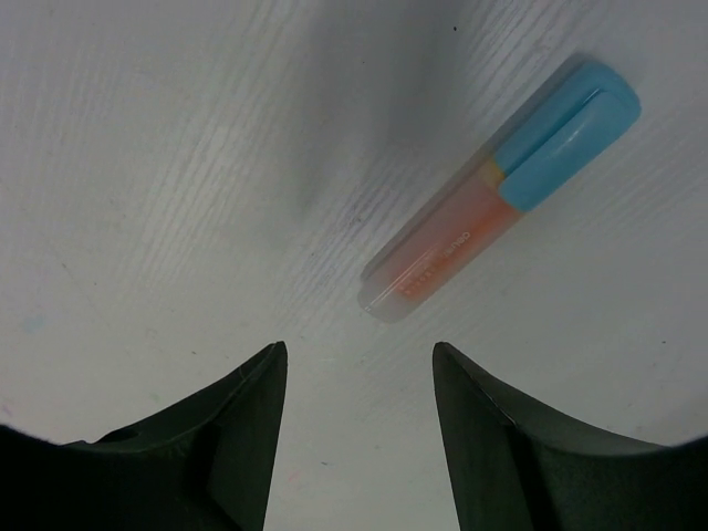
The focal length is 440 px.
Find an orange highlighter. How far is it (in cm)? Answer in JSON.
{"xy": [593, 107], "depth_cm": 12.1}
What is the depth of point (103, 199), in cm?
17.0
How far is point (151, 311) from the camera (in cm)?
20.7
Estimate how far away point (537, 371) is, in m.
0.213
